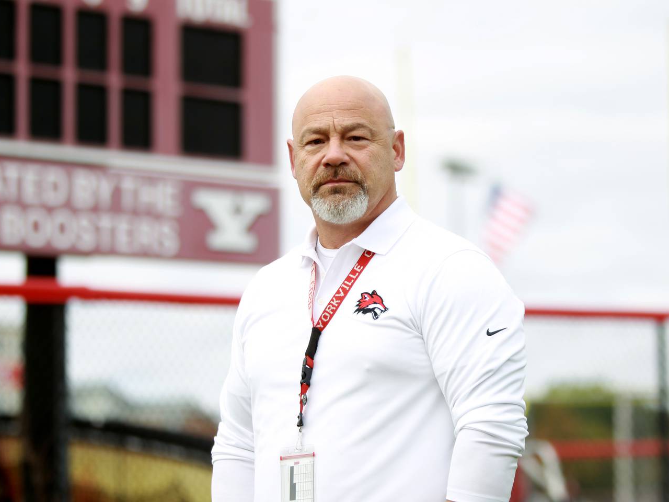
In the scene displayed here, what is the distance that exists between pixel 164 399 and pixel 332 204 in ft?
7.47

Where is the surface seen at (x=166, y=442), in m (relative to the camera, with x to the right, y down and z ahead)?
(-0.67, 0.77, 3.97)

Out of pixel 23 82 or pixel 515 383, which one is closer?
pixel 515 383

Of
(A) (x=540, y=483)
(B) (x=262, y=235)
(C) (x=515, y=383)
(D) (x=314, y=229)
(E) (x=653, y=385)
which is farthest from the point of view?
(B) (x=262, y=235)

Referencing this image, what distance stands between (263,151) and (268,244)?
75 cm

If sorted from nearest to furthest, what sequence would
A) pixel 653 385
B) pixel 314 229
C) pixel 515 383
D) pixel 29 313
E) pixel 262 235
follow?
pixel 515 383, pixel 314 229, pixel 29 313, pixel 653 385, pixel 262 235

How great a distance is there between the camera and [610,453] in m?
6.13

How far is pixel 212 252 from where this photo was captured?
25.0 ft

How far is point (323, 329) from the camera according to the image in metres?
1.90

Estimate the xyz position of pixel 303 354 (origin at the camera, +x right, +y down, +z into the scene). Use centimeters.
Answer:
(-6, 20, 193)

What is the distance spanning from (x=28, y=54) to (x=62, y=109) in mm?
452

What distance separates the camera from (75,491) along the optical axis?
3921 mm

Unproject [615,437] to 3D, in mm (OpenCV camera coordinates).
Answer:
(2314, 1539, 8162)

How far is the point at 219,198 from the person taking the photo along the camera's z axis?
304 inches

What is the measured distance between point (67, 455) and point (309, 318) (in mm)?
2220

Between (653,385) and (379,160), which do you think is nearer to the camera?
(379,160)

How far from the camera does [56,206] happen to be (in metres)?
7.04

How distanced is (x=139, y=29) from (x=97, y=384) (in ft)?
14.1

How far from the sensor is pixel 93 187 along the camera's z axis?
283 inches

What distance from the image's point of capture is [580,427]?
1300 centimetres

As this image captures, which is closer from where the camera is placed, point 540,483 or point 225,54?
point 540,483

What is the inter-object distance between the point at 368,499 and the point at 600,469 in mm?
9607

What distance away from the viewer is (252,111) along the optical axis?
26.0ft
